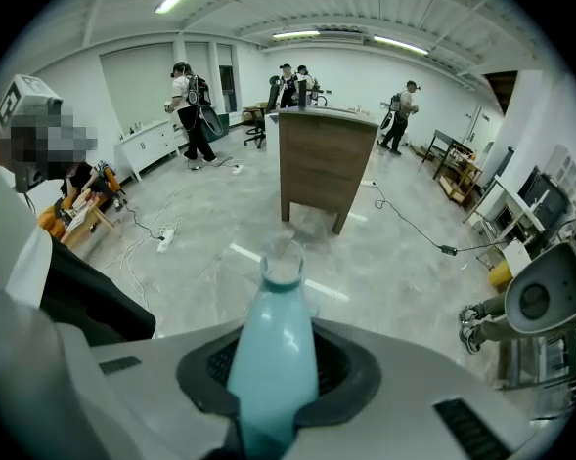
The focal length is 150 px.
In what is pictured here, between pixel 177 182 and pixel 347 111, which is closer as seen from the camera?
pixel 347 111

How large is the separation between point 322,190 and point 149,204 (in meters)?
1.925

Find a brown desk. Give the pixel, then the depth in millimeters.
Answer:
(322, 168), 769 millimeters

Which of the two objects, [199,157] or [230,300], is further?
[199,157]

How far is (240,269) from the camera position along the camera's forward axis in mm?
881

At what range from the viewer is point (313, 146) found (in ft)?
2.298

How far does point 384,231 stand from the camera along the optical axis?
113.1 cm

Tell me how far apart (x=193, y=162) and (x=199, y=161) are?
0.131 metres

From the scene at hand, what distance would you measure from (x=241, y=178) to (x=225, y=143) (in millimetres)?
1820

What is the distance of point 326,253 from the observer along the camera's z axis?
97.5cm

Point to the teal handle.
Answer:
(268, 340)

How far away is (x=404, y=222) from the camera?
48.45 inches

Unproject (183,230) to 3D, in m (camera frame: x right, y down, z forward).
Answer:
(-0.887, -0.014, 1.097)

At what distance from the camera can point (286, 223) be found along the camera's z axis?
3.805 feet

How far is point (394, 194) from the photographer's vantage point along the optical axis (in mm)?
1549

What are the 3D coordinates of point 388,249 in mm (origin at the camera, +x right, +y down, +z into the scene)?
(775, 138, 1011)

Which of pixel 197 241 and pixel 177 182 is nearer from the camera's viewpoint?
pixel 197 241

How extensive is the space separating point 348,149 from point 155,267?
4.711ft

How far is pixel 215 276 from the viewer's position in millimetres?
835
